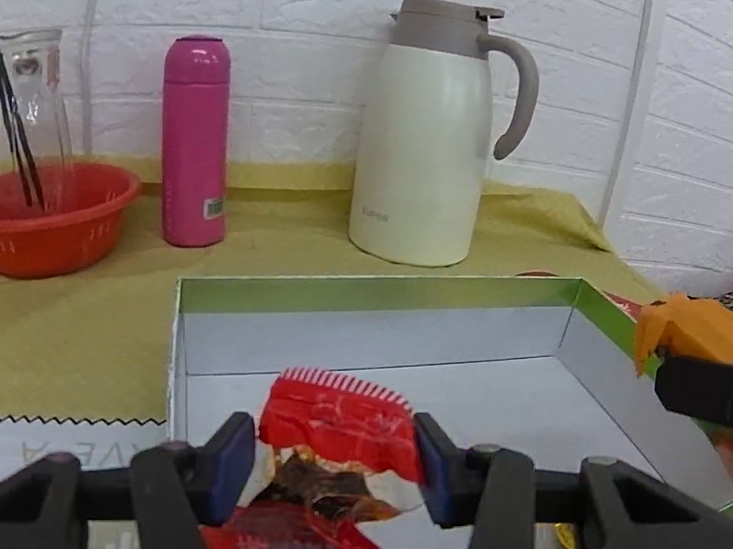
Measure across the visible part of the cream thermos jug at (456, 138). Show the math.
True size ≈ 14.5 cm
Edge pixels: (364, 112), (509, 154)
Size in pixels = √((509 - 364)² + (154 - 112)²) = 151 px
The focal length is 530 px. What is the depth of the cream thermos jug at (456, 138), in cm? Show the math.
Depth = focal length × true size / size in pixels = 530 × 14.5 / 151 = 50.9 cm
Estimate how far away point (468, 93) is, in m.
0.460
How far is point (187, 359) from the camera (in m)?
0.314
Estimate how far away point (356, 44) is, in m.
0.527
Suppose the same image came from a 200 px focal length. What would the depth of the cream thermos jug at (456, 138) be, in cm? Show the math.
Depth = focal length × true size / size in pixels = 200 × 14.5 / 151 = 19.2 cm
